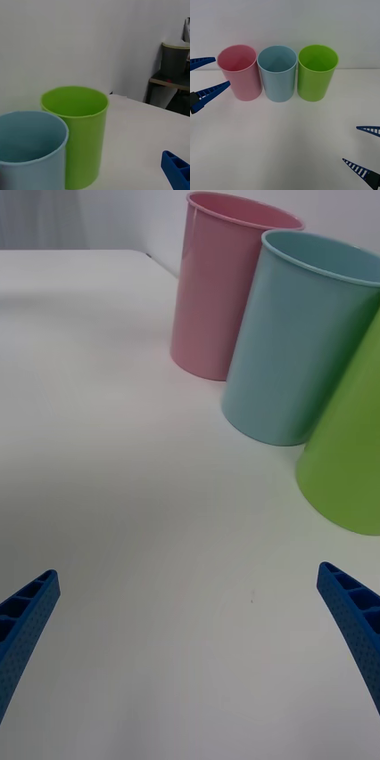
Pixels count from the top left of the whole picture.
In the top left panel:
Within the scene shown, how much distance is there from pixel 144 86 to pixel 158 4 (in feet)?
1.77

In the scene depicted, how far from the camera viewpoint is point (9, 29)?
1.596 ft

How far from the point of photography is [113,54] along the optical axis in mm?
978

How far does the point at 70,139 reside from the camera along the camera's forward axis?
1.566 ft

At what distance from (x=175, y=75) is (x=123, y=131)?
1.03 metres

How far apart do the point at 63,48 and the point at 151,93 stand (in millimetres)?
1135

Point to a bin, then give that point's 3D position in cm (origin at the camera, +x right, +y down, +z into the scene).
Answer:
(174, 65), at (57.5, -21.3, 162.7)

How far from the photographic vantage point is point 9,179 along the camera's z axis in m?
0.33

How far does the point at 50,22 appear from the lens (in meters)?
0.59

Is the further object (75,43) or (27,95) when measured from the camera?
(75,43)

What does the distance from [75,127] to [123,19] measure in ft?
2.20

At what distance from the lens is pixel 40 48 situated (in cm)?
58.8

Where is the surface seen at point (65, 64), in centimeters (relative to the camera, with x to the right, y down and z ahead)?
(-9.4, -9.8, 70.3)

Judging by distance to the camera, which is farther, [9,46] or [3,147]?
[9,46]

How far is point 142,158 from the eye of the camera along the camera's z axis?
67.5 centimetres

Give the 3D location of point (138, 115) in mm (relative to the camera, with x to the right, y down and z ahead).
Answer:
(176, 86, 908)

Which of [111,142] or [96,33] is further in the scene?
[96,33]

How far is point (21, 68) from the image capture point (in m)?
0.55
